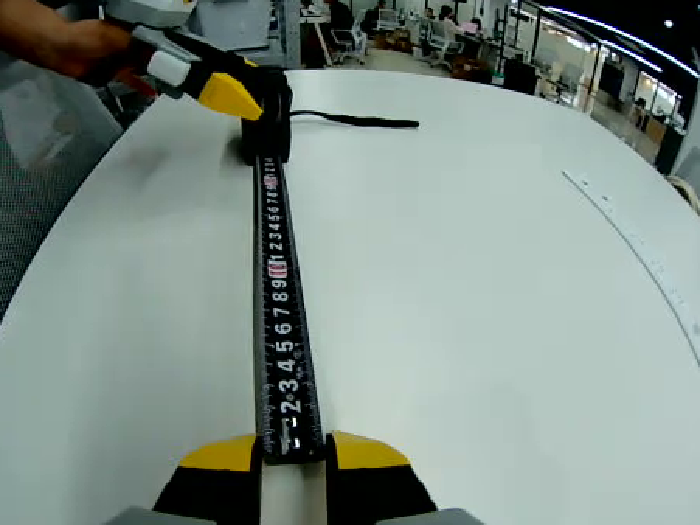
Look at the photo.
Input: Can you tell if the blade located at [280, 269] is closer to the camera than the case located at [269, 137]? (yes/no)
Output: Yes
Input: Has pixel [281, 275] got more than 76mm of space between it and the camera? (yes/no)
Output: Yes
Input: Measure the straight-line distance from pixel [75, 170] to the blade located at [280, 269].
Output: Around 339mm.
Input: Distance of pixel [516, 505] from the lens?
Output: It's about 104mm away.
Input: What's the range from the camera to pixel [294, 87]?
Output: It's 482mm away.
